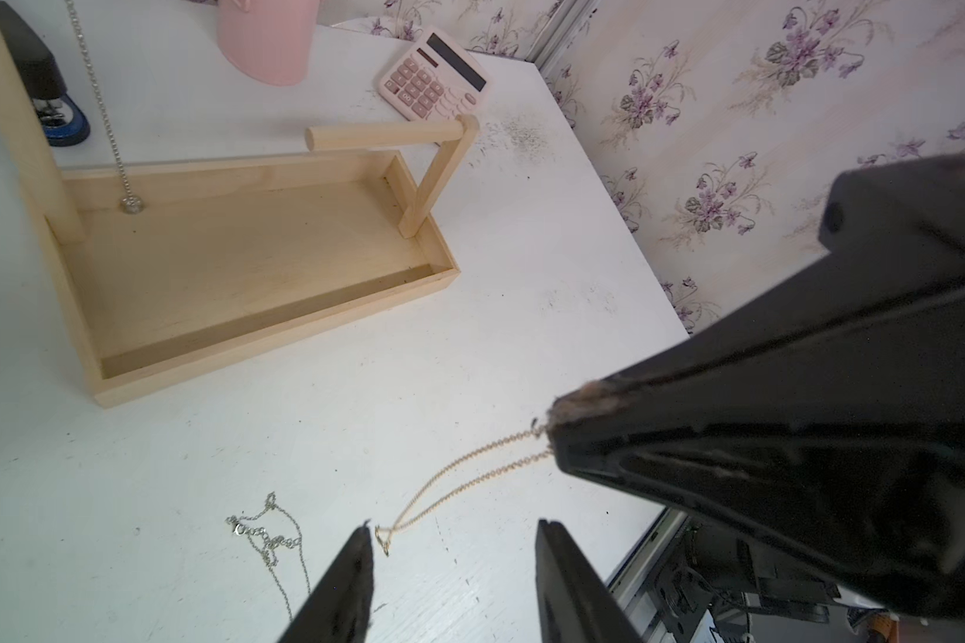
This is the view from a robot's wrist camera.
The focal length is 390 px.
How far does the TCP still need to travel forward to reach the level of the blue-black stapler in millimeters? Roughly is fine. Leave out the unit.

256

Going by the picture from the wrist, should the gripper shift up or shift down to point at the blue-black stapler?

up

State whether the blue-black stapler appears left or right of the gripper.

left

